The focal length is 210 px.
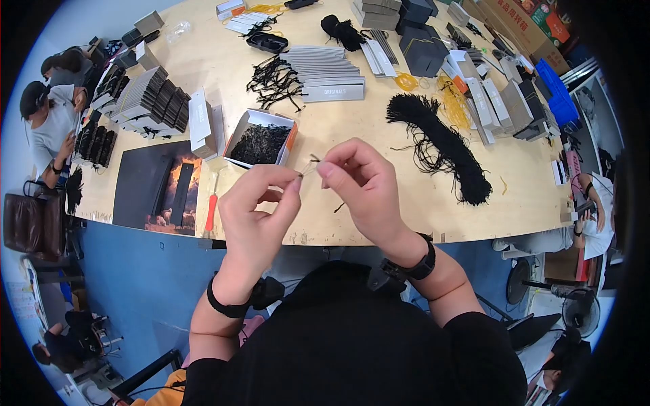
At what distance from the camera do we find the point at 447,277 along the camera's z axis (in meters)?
0.245

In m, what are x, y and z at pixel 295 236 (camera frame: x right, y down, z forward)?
(-0.026, 0.057, 0.344)

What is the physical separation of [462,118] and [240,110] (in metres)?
0.516

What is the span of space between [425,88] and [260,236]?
485 mm

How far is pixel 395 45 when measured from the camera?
41.6cm

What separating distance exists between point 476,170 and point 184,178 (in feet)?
2.041

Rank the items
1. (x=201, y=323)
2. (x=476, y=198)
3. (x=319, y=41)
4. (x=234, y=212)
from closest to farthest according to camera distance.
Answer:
(x=234, y=212) < (x=201, y=323) < (x=476, y=198) < (x=319, y=41)

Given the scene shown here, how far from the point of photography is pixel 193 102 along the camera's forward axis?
1.081 feet

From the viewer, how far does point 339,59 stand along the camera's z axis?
37.3 centimetres

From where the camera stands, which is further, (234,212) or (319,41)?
(319,41)

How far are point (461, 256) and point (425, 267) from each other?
4.153 feet

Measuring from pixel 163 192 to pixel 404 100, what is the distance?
54.3 centimetres

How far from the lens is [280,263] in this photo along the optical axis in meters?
0.487

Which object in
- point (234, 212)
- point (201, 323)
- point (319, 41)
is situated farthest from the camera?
point (319, 41)

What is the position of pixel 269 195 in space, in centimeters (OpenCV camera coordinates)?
(-4.8, -0.7, 23.3)

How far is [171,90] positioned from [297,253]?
45.7 cm

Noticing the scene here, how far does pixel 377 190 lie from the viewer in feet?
0.603

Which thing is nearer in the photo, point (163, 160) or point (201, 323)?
point (201, 323)

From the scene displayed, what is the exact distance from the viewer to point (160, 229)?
34.5 centimetres

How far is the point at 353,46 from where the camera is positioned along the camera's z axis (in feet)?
1.302

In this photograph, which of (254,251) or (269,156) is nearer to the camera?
(254,251)

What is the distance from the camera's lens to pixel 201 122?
0.319m

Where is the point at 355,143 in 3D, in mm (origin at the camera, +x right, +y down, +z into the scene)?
(40, -54, 185)
